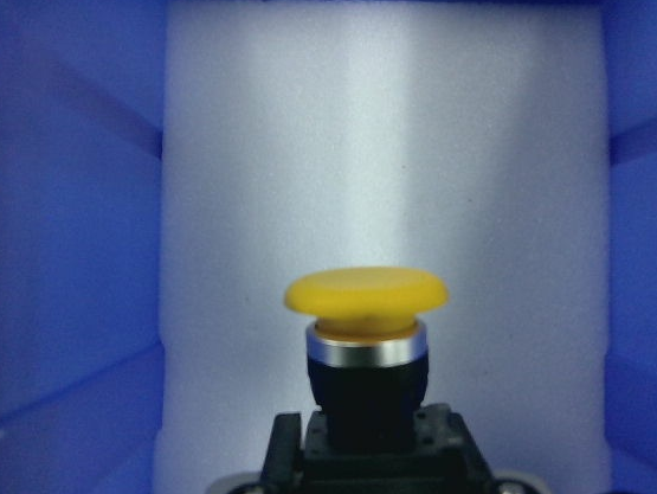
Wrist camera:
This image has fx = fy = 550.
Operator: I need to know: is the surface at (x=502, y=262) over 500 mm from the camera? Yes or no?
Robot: No
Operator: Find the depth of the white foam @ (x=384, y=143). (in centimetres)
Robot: 21.6 cm
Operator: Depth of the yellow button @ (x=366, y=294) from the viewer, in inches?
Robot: 5.2 in
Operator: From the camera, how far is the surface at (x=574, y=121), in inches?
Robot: 8.4 in
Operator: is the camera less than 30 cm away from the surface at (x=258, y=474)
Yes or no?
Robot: Yes
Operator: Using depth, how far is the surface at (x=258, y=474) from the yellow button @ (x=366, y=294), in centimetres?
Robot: 4.8 cm
